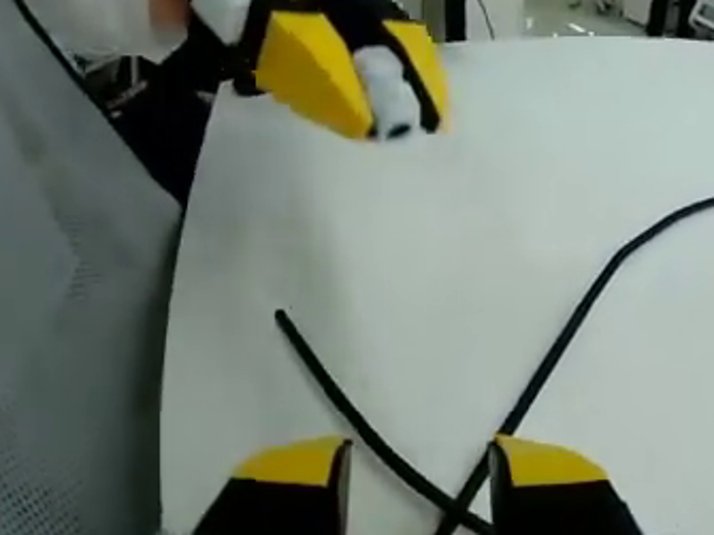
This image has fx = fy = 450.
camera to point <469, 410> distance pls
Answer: 0.191m.
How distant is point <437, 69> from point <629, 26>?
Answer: 4.127m.
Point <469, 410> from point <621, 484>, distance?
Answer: 0.077m.
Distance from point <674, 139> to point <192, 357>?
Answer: 0.431m.
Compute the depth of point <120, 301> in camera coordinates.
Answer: 0.252m.
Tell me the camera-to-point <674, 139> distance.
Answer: 0.331m.
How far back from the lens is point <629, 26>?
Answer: 2.942m.
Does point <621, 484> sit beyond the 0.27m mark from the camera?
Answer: No.
